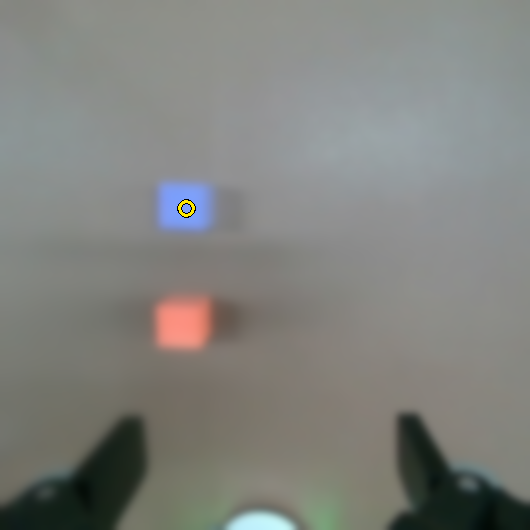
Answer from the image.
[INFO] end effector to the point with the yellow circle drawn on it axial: 411 millimetres
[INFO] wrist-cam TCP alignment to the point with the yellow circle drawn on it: Left: 135 millimetres / up: 90 millimetres
